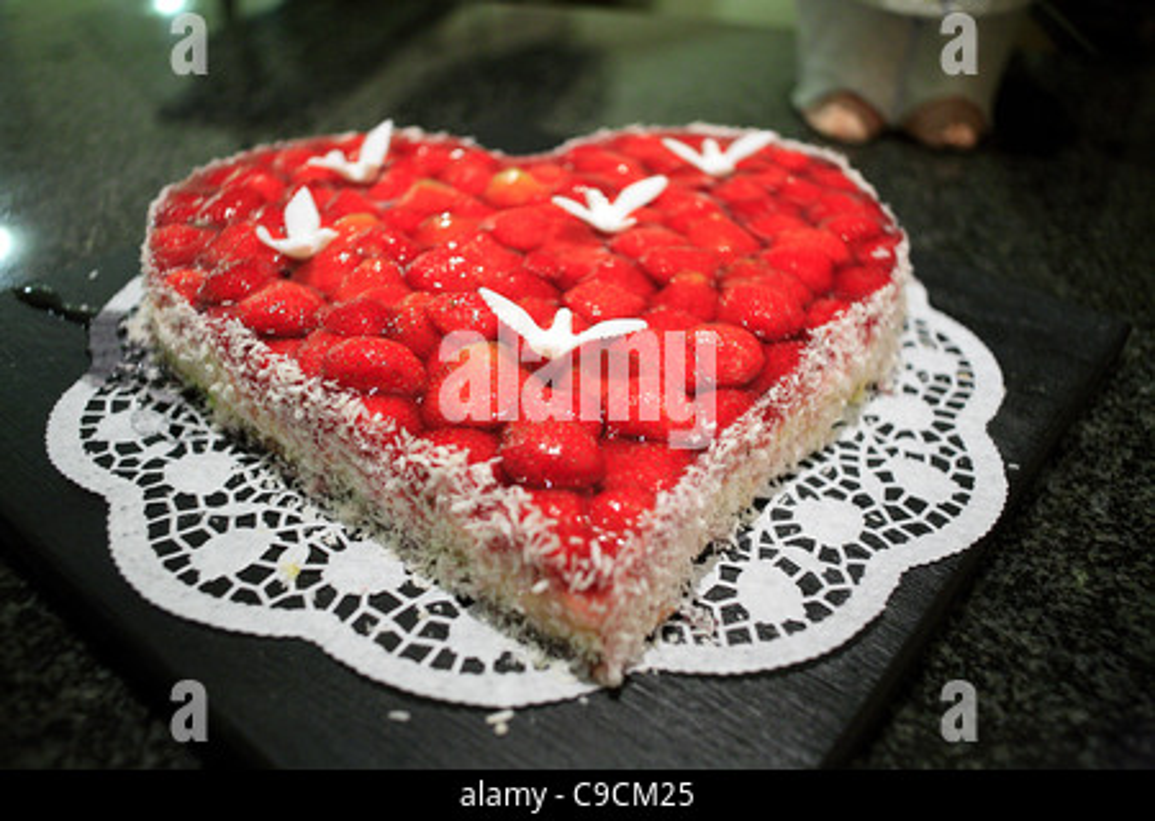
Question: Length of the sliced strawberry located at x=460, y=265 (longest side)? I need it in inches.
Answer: 1.5

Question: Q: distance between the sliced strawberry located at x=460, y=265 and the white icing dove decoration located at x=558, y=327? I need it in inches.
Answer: 2.1

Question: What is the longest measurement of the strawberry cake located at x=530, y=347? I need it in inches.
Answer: 9.6

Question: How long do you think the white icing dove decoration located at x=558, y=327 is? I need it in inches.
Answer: 1.9

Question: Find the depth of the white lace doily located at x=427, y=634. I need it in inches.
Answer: 17.6

